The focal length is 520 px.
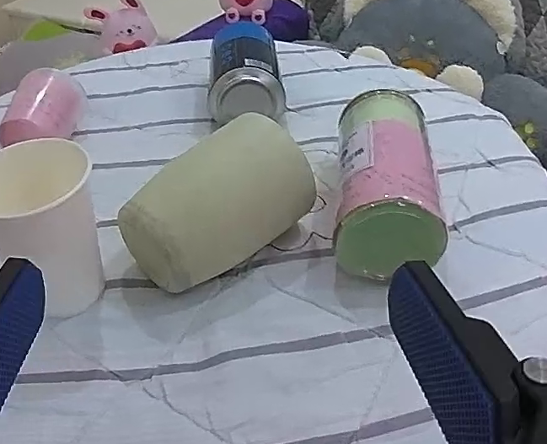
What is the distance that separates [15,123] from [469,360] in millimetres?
376

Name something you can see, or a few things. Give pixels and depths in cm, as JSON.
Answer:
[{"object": "pink-green can", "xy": [388, 187], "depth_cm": 27.8}, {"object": "white paper cup", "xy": [40, 221], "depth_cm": 22.9}, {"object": "pale green cup", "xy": [216, 214], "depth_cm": 28.1}, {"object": "pink cup", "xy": [40, 107], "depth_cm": 37.6}, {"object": "round table", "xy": [224, 406], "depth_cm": 24.4}, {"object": "blue can", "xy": [245, 73], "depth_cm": 40.5}]

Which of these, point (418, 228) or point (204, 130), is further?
point (204, 130)

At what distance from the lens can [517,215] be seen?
351mm

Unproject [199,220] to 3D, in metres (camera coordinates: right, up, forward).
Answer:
(-0.039, 0.001, 0.277)

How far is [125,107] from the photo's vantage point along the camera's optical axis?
47.2cm

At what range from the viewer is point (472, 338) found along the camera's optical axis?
0.295ft

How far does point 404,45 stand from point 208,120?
0.610 m

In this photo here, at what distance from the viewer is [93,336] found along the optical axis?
27.5 cm

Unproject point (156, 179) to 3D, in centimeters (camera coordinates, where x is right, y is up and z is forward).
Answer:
(-6.6, 2.4, 29.0)

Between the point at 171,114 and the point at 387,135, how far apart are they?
0.724ft

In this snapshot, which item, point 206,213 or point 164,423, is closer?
point 164,423

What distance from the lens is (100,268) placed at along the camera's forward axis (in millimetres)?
294

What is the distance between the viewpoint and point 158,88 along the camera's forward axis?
0.499 metres

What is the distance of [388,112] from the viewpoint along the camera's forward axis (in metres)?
0.342

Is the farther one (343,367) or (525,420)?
(343,367)

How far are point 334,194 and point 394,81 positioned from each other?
198 millimetres

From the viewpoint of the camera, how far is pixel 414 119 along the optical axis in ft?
1.111
